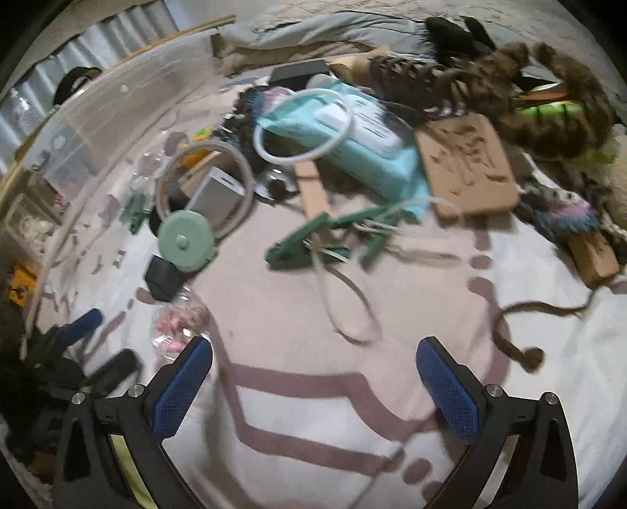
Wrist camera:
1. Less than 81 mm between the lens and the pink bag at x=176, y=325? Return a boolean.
False
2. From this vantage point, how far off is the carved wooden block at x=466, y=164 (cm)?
The camera is 12.9 cm from the carved wooden block at x=466, y=164.
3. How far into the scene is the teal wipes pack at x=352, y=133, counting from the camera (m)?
Somewhere near 0.150 m.
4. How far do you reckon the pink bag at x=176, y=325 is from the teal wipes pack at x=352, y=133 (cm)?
About 17.8 cm apart.
